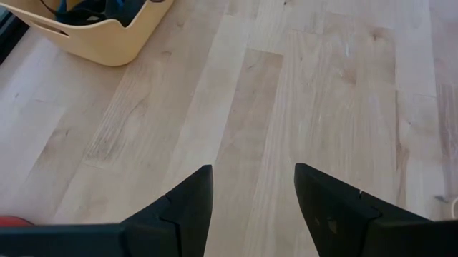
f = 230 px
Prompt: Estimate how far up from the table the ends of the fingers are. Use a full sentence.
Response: To bring its tips level with the table, the hand must descend 12.6 cm.

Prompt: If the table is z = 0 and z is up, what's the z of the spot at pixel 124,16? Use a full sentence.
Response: Relative to the table, the height of the spot at pixel 124,16 is 4.1 cm.

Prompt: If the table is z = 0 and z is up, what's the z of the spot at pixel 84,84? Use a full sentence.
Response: Measured up from the table, the spot at pixel 84,84 is at 0.0 cm.

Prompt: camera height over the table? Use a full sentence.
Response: The camera is 23.4 cm above the table.

